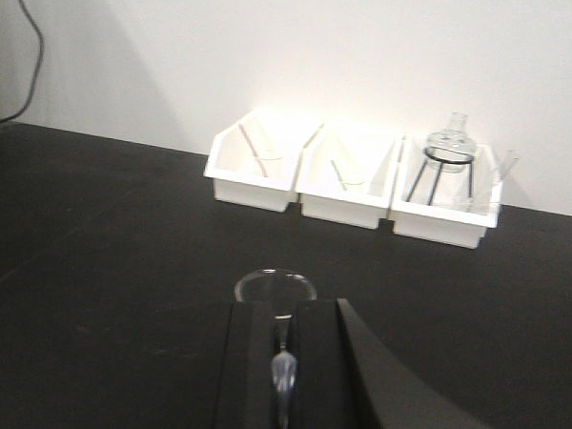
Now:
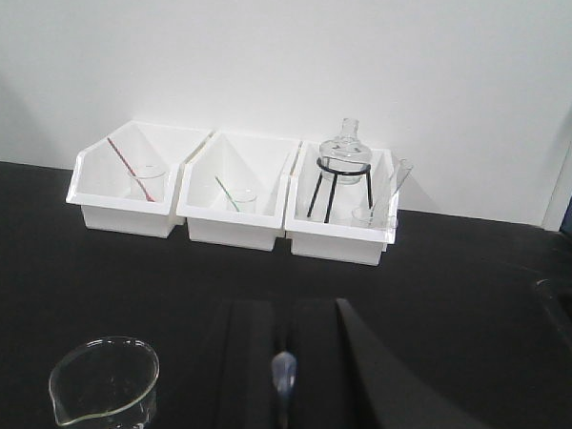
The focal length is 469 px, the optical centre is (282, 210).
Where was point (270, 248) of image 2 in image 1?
[374, 226]
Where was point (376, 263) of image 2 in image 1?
[474, 246]
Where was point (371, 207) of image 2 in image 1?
[471, 194]
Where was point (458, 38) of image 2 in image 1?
[566, 42]
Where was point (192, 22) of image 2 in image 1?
[314, 25]
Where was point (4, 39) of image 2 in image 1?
[153, 38]
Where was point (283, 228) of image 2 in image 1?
[390, 207]
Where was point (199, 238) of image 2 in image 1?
[311, 214]
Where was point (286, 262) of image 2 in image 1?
[388, 241]
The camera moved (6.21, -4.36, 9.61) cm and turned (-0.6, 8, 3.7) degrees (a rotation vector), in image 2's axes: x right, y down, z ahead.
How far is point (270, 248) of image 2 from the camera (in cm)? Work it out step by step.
Match in image 1: (374, 226)
Lens distortion: small
Without the rotation = (374, 226) rotated by (0.6, -8, -3.7) degrees = (308, 217)
Disparity in x = 308 - 270 = 38 px
Pixels from centre = 308 - 282 = 26 px
Depth = (focal length × move right - pixels from centre × move ahead) / disparity = (469 × 6.21 - 26 × 9.61) / 38 = (2912.49 - 249.86) / 38 = 2662.63 / 38 = 70.1 cm
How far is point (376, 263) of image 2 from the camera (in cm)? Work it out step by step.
Match in image 1: (474, 246)
Lens distortion: small
Without the rotation = (474, 246) rotated by (0.6, -8, -3.7) degrees = (403, 230)
Disparity in y = 230 - 263 = -33 px
Pixels from centre = 230 - 210 = 20 px
Depth = (focal length × move down - pixels from centre × move ahead) / disparity = (469 × (-4.36) - 20 × 9.61) / (-33) = (-2044.84 - 192.2) / (-33) = -2237.04 / (-33) = 67.8 cm
